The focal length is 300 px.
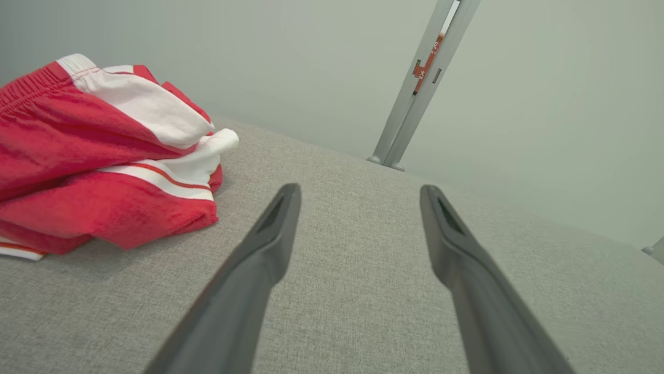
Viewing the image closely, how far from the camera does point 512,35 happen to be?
61.1 centimetres

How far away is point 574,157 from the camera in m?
0.759

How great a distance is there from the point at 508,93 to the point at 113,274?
78.9 centimetres

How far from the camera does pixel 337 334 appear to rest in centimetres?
22.4

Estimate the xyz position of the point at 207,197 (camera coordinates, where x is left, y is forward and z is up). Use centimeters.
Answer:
(10.7, 26.6, -0.8)

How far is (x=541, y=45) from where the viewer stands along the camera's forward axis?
0.617 metres

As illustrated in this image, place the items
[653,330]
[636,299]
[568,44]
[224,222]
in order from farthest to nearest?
[568,44]
[636,299]
[653,330]
[224,222]

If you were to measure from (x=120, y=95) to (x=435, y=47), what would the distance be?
62.8 centimetres

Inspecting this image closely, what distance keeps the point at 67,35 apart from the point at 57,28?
0.081ft

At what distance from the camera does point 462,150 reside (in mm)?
768

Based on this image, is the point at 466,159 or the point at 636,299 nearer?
the point at 636,299

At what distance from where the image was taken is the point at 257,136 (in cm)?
43.9

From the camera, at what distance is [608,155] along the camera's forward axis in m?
0.751

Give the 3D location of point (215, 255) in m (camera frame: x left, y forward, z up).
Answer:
(0.093, 0.248, -0.055)

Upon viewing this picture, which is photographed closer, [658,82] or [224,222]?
[224,222]

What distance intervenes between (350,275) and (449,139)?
0.600 m

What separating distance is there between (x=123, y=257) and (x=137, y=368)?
0.082 meters

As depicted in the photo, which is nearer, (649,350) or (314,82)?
(649,350)

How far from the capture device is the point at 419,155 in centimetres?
78.7

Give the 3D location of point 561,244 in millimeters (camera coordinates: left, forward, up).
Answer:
(-357, 442, -90)

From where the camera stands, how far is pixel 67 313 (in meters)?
0.189

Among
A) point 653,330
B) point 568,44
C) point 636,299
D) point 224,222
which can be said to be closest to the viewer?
point 224,222

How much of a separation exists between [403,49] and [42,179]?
0.642 m
